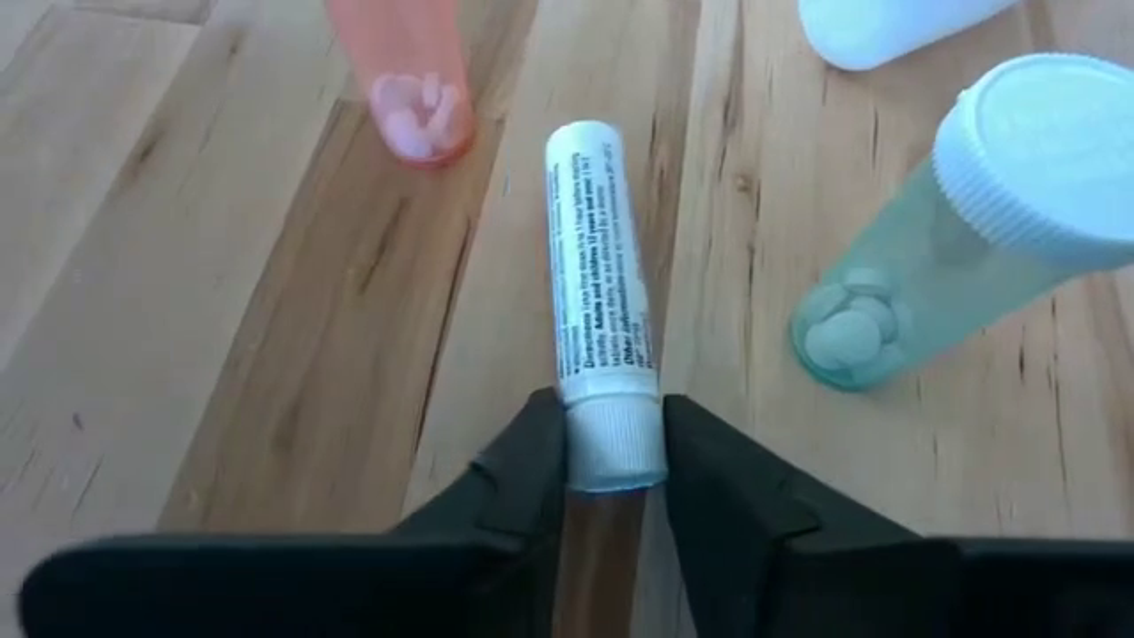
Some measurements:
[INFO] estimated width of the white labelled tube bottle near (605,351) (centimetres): 1.7
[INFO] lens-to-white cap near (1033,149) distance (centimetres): 6.2
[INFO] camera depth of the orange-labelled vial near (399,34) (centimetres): 10.5
